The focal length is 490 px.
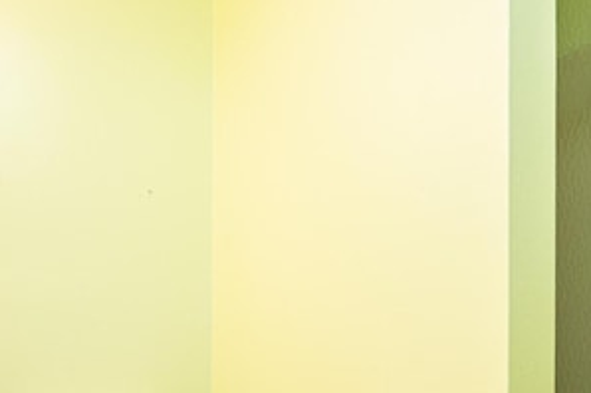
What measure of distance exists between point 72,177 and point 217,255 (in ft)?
1.81

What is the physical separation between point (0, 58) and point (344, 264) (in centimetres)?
111

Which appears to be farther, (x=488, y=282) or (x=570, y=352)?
(x=570, y=352)

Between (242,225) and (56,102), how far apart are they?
69cm

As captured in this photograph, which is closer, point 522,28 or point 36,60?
point 522,28

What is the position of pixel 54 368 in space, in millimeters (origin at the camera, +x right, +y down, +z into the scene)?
(-712, 510, 1278)

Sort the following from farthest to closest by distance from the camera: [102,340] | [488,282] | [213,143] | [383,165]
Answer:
[213,143] → [102,340] → [383,165] → [488,282]

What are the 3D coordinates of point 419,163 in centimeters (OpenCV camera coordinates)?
(23, -6, 110)

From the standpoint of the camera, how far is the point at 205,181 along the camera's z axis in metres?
1.68

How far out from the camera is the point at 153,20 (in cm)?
162

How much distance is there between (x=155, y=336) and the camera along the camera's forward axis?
150 centimetres

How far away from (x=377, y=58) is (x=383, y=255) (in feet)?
1.43

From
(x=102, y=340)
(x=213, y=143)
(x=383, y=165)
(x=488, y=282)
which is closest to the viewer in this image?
(x=488, y=282)

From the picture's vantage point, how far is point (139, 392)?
143 centimetres

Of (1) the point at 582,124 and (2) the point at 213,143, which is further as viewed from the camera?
(2) the point at 213,143

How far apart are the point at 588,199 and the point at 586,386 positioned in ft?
1.50

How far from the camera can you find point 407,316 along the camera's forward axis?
1081 millimetres

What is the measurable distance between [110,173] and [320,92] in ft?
2.18

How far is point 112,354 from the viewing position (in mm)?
1395

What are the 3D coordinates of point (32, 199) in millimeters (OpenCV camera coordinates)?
(-772, 3, 1306)

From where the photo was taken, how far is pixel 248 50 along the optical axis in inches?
63.3

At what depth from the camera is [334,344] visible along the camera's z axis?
4.01ft

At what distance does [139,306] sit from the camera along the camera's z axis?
58.0 inches
